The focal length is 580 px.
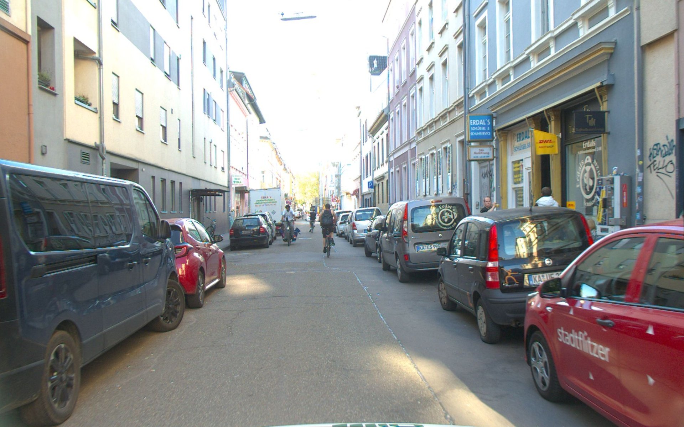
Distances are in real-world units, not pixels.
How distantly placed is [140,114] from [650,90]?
17318mm

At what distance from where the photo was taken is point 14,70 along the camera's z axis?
1192 cm

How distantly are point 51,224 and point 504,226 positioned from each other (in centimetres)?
488

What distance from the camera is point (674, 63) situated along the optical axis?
8.88 metres

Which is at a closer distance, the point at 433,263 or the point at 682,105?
the point at 682,105

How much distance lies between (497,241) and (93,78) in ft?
46.3

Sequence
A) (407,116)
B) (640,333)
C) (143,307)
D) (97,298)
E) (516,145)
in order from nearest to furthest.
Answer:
(640,333)
(97,298)
(143,307)
(516,145)
(407,116)

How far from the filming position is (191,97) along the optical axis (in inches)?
1203

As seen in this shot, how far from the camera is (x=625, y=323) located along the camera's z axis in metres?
3.58

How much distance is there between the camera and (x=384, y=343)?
6832 mm

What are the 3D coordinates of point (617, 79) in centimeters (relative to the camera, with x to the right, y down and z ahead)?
(489, -226, 1044)

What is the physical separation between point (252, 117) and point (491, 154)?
51.4 metres

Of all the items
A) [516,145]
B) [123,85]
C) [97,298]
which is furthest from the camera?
[123,85]

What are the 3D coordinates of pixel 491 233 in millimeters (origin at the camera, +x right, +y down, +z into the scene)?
(1756, 274, 7037)

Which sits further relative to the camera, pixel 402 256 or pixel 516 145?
pixel 516 145

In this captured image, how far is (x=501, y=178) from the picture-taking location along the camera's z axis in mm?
16826

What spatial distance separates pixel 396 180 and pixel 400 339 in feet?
101

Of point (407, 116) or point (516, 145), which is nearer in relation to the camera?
point (516, 145)

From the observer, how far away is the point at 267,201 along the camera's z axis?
4015 cm

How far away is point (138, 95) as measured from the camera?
68.5ft

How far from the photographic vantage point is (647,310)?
11.2 feet

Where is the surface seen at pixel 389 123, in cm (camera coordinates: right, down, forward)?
(294, -583, 4066)

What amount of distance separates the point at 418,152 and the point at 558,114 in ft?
56.7
